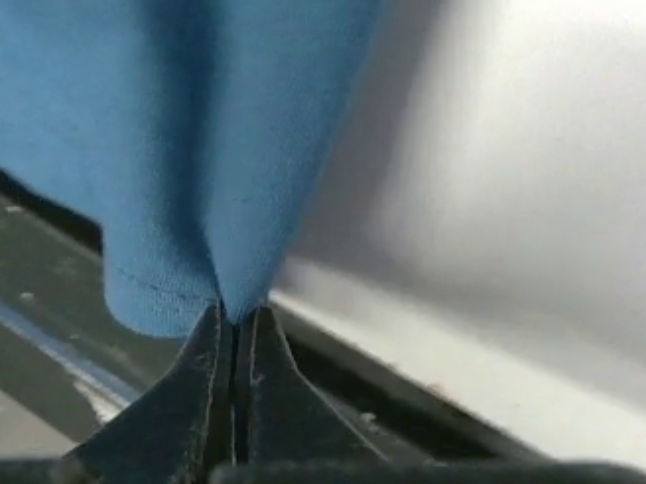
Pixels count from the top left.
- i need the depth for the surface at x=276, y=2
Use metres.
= 0.116
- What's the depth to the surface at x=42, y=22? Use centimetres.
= 14.7
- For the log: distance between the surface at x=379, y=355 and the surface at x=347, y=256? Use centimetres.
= 2.7
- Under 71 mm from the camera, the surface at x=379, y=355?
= nope
